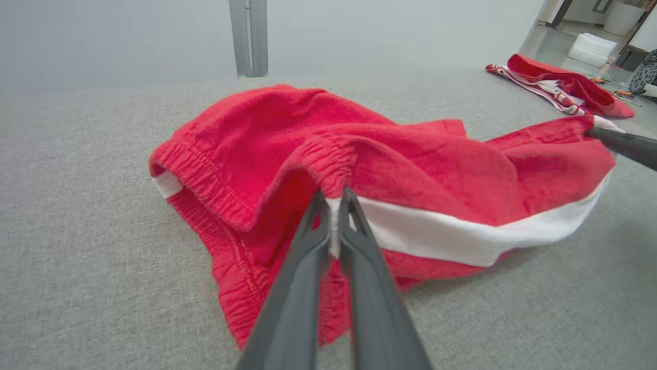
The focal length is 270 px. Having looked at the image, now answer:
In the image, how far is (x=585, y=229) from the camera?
8.68 inches

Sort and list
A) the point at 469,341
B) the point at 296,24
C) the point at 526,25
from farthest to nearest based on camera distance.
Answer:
the point at 526,25, the point at 296,24, the point at 469,341

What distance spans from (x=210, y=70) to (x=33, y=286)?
0.577 m

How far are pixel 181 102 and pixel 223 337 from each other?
24.0 cm

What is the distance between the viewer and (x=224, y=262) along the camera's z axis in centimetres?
15.2

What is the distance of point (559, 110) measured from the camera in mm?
395

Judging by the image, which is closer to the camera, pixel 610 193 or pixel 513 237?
pixel 513 237

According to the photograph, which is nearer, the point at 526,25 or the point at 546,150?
the point at 546,150

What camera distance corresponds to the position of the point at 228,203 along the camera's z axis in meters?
0.154

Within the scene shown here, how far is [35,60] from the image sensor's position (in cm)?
45.6

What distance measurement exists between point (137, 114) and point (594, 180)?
1.256 feet

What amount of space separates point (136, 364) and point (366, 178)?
0.138 metres

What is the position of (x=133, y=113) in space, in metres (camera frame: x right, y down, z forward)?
(-0.188, -0.069, 0.253)

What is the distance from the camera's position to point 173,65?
56.5cm

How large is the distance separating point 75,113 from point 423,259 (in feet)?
1.080

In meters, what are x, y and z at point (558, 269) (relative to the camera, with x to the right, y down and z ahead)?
(0.164, 0.061, 0.190)

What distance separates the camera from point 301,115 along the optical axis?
18.4cm

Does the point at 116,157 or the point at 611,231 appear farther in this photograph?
the point at 611,231

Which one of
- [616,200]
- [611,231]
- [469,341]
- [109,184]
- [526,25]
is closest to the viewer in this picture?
[469,341]

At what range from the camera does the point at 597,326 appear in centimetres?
16.8

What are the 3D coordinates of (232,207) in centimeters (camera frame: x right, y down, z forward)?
(-5.5, 1.3, 15.4)

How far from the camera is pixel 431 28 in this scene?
758mm

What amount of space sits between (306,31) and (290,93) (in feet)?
1.794
